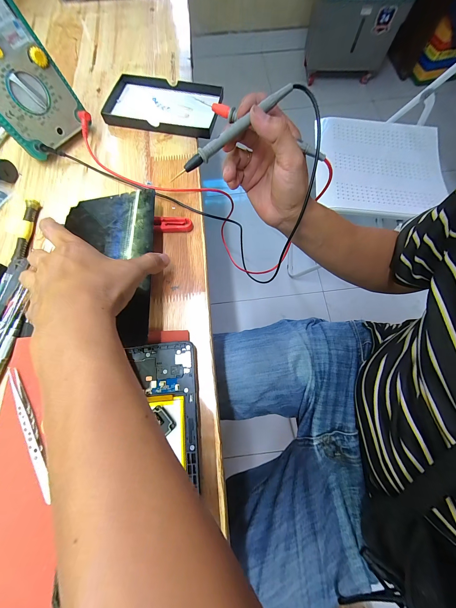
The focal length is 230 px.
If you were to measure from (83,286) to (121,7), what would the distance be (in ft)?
2.26

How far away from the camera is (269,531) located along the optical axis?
353 mm

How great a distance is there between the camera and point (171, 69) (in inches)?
16.62

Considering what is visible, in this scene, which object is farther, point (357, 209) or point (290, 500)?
point (357, 209)

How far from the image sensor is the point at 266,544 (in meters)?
0.35

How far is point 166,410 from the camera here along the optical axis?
0.23m

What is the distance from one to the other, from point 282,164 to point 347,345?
0.999 feet

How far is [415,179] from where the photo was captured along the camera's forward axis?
74.3cm

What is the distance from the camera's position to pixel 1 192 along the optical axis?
33.4 cm

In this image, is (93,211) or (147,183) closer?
(93,211)

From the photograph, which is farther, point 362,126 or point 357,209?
point 362,126

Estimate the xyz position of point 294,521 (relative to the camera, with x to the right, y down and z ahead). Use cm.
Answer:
(10.0, 33.0, 34.8)

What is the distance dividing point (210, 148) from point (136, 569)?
28.2 centimetres

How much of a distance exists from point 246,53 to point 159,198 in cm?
213.6

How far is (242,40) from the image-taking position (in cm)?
152.0

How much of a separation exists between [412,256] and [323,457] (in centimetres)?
31.5

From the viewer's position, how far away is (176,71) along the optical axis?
43.8 centimetres

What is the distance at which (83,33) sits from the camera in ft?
1.51

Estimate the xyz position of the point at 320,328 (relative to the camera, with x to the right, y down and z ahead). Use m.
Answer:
(0.172, 0.046, 0.430)

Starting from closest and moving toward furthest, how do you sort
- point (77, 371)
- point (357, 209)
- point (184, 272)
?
point (77, 371), point (184, 272), point (357, 209)

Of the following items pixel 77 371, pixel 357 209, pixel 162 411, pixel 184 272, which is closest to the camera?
pixel 77 371

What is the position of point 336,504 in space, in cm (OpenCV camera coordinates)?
(16.3, 30.2, 34.5)

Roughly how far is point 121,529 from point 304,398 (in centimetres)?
34.1
